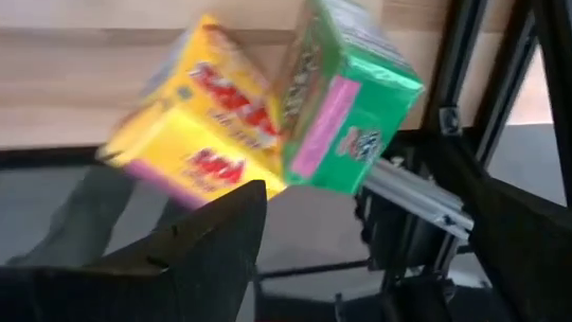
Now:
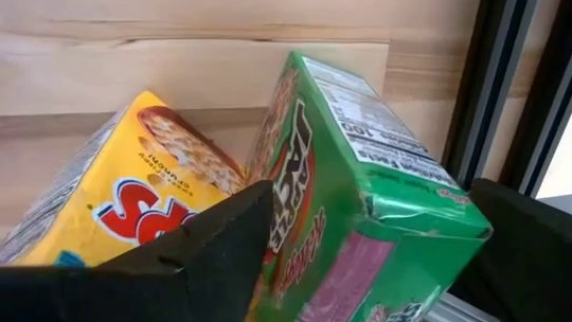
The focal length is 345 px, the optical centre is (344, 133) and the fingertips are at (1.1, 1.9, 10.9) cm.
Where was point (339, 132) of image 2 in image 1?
[335, 28]
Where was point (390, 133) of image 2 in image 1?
[372, 36]
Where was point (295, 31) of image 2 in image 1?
out of view
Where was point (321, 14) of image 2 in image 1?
out of view
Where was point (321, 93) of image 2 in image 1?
[327, 10]
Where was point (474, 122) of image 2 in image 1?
[452, 50]
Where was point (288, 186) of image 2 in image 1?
[305, 73]
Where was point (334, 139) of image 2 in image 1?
[331, 31]
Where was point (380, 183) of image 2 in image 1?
[353, 48]
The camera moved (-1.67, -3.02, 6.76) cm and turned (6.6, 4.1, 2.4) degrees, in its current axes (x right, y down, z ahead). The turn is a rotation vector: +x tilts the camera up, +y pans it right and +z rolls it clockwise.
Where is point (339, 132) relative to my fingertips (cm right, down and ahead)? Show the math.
In image 1: (335, 28)
Lens distortion: small
Without the rotation = (335, 28) rotated by (-6.6, -4.1, -2.4) degrees = (307, 71)
Parallax in y = 71 - 132 = -61 px
Pixels from centre = 71 - 133 = -62 px
Depth = (focal length · move down - pixels from centre · move ahead) / parallax = (345 · (-3.02) - (-62) · 6.76) / (-61) = (-1041.9 - (-419.12)) / (-61) = -622.78 / (-61) = 10.2 cm
Right of the camera = (x - centre x) · depth / focal length = (339 - 344) · 10.2 / 345 = -0.1 cm
Down from the camera = (y - centre y) · depth / focal length = (132 - 133) · 10.2 / 345 = 0.0 cm
From the fingertips = (right, down, depth) - fingertips = (-0.1, 0.0, 10.2) - (1.1, 1.9, 10.9) = (-1.2, -1.9, -0.7) cm
Is that point where the fingertips would close? no
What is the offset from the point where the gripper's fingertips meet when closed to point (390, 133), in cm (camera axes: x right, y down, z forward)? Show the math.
In image 1: (372, 36)
Lens distortion: small
Without the rotation = (372, 36) rotated by (-6.6, -4.1, -2.4) degrees = (344, 77)
Parallax in y = 77 - 133 = -56 px
Pixels from centre = 77 - 133 = -56 px
Depth = (focal length · move down - pixels from centre · move ahead) / parallax = (345 · (-3.02) - (-56) · 6.76) / (-56) = (-1041.9 - (-378.56)) / (-56) = -663.34 / (-56) = 11.8 cm
Right of the camera = (x - centre x) · depth / focal length = (390 - 344) · 11.8 / 345 = 1.6 cm
Down from the camera = (y - centre y) · depth / focal length = (133 - 133) · 11.8 / 345 = 0.0 cm
From the fingertips = (right, down, depth) - fingertips = (1.6, 0.0, 11.8) - (1.1, 1.9, 10.9) = (0.5, -1.9, 0.9) cm
Is that point where the fingertips would close? maybe
